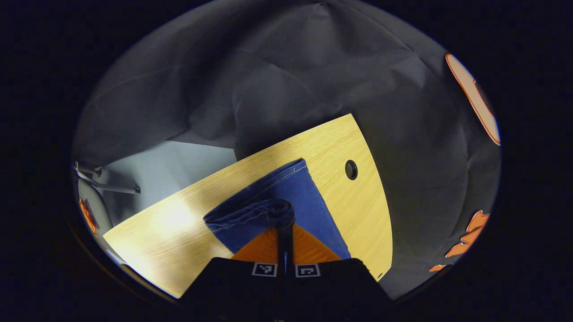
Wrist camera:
Which sits further from the lens, the jeans at <286, 190> or the tabletop at <179, 227>?
the jeans
distance camera the surface at <312, 174>
around 29.0 cm
Quick one: depth of the surface at <250, 104>?
around 59.4 cm
Which one is deeper in the image, the surface at <264, 216> or the surface at <391, 154>?
the surface at <391, 154>
camera to the surface at <178, 82> distance pls
around 33.9 cm
depth of the surface at <237, 259>
around 7.2 cm
